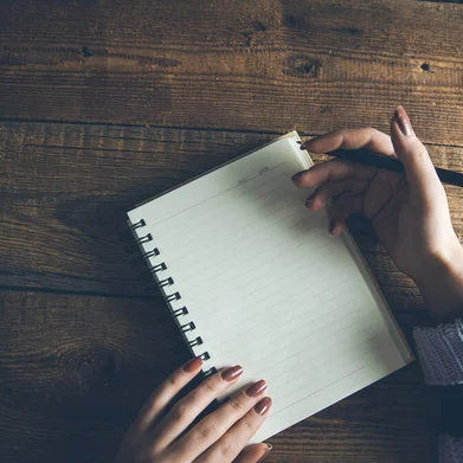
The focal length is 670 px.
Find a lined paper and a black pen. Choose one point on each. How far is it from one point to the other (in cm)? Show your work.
Lined paper: at (271, 285), depth ≈ 53.4 cm
Black pen: at (399, 166), depth ≈ 50.7 cm
Gap across the image ≈ 13.2 cm
Depth gap = 53.4 - 50.7 = 2.7 cm
Total distance = √(gap across the image² + depth gap²) = √(13.2² + 2.7²) = 13.5 cm
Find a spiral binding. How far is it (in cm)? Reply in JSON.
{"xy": [172, 295], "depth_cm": 53.2}
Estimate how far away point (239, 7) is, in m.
0.576
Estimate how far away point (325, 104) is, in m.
0.567
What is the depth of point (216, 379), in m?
0.518
